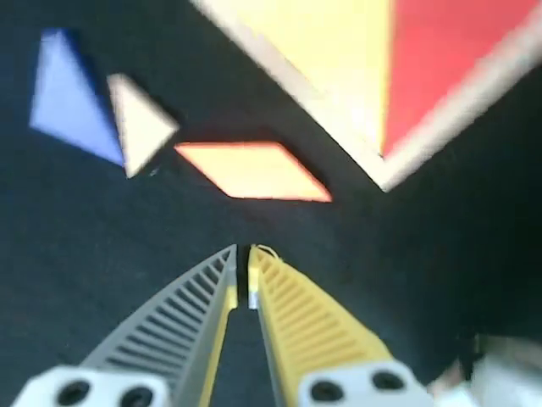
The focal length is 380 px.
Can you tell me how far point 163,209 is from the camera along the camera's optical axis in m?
0.201

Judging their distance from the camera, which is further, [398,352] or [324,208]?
[398,352]

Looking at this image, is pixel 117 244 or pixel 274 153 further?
pixel 117 244

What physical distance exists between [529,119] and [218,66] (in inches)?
5.50

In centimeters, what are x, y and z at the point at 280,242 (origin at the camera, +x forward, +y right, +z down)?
(20.2, 1.0, 2.3)

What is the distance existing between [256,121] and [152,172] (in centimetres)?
5.9

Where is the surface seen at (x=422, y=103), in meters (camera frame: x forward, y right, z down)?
(0.168, 0.070, -0.041)

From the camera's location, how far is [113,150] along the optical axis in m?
0.188

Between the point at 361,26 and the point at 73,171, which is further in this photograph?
the point at 73,171

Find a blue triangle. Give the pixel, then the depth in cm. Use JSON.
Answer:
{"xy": [72, 97], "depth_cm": 17.8}

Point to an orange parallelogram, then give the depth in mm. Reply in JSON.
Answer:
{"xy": [255, 169], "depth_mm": 189}

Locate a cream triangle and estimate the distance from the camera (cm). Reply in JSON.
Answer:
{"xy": [140, 123], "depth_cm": 18.3}

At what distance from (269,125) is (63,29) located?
3.99 inches

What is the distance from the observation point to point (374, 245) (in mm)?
198

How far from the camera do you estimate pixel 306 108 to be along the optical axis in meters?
0.175

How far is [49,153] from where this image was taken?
0.638 feet

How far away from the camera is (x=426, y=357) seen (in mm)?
218

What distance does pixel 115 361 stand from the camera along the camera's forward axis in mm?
80

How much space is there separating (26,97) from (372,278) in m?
0.194

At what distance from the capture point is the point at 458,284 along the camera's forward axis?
201 millimetres
